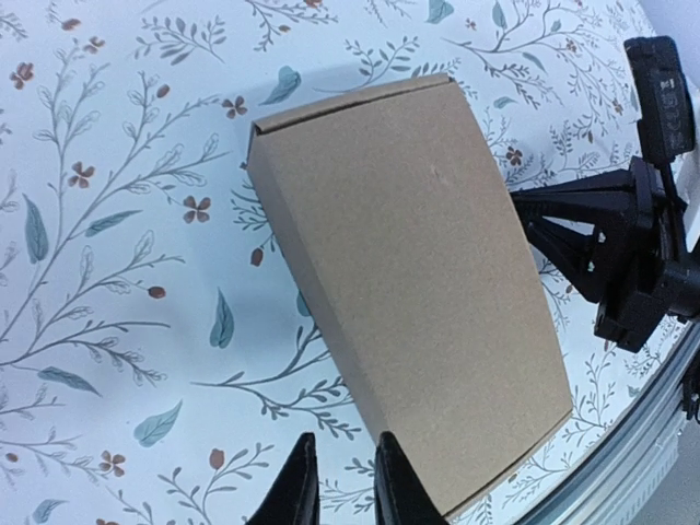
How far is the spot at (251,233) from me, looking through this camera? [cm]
Around 16.8 centimetres.
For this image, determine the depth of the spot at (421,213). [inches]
Its depth is about 5.4 inches.
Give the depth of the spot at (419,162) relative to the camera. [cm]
About 13.8 centimetres from the camera.
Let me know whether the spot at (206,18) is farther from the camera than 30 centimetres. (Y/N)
N
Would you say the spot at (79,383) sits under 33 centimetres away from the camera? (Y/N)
Y
